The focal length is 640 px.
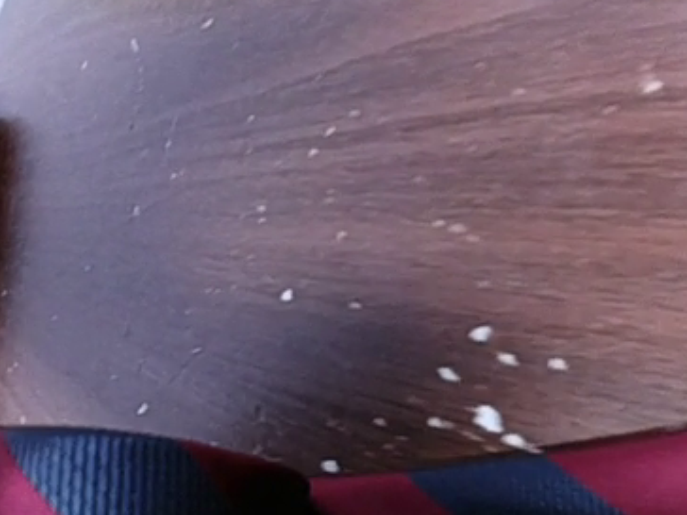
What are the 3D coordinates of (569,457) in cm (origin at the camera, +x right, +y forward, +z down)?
(3.6, 9.5, 3.2)

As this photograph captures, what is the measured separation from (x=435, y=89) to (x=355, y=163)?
25 millimetres

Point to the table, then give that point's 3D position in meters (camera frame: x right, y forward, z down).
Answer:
(593,97), at (0.045, 0.107, -0.029)

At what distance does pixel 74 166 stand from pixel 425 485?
229 millimetres

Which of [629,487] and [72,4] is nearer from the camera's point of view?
[629,487]

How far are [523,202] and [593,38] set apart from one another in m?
0.04

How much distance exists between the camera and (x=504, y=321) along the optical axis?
0.363 ft

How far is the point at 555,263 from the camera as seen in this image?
106mm

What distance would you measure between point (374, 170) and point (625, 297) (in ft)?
0.21

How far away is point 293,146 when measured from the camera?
0.537 feet

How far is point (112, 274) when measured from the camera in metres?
0.22

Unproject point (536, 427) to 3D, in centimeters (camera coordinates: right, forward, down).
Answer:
(3.2, 10.2, 2.9)

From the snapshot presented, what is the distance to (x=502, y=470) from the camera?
10.2cm

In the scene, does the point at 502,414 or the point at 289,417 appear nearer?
the point at 502,414

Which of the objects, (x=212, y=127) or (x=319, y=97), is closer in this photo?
(x=319, y=97)

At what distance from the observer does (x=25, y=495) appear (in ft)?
0.27

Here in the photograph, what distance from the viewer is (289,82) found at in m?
0.17

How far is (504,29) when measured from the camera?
125 millimetres
